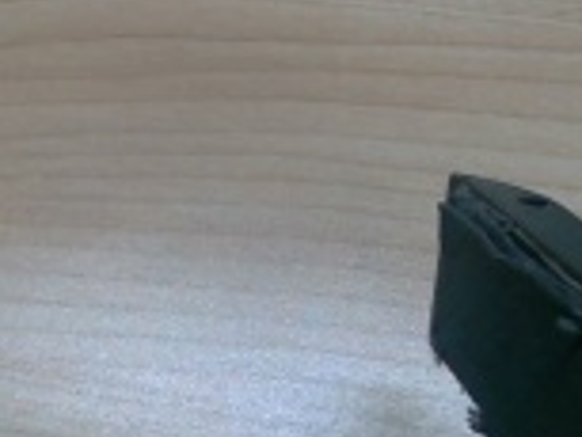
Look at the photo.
Q1. Could you estimate how far the spot at pixel column 43, row 340 is from the camera?
A1. Depth: 14.5 centimeters.

Q2. Could you estimate how far the spot at pixel column 104, row 222 is from the camera?
A2. Depth: 15.6 centimeters.

Q3. Could you estimate how far the spot at pixel column 283, row 184 is from the camera?
A3. Depth: 16.1 centimeters.

Q4. Could you estimate how far the spot at pixel column 298, row 157 is from the camera?
A4. Depth: 16.4 centimeters.

